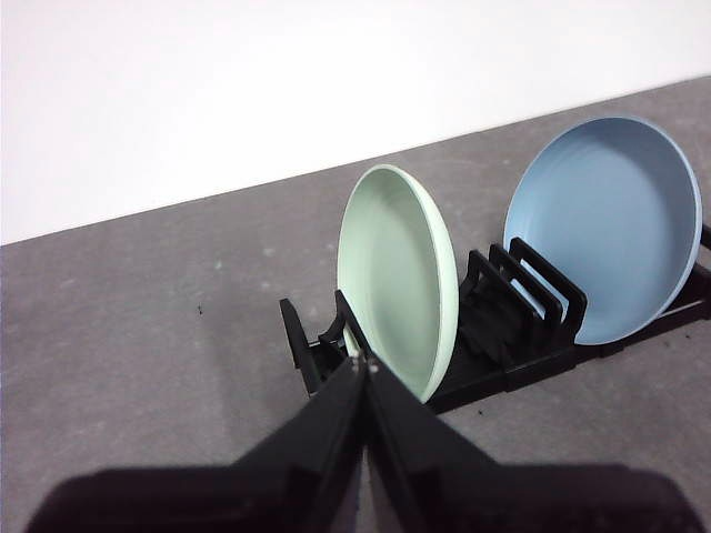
camera depth of the surface at x=493, y=185	72.2 centimetres
camera depth of the green plate at pixel x=399, y=281	43.0 centimetres
camera depth of the surface at x=29, y=373	51.4 centimetres
camera depth of the surface at x=367, y=375	11.3 centimetres
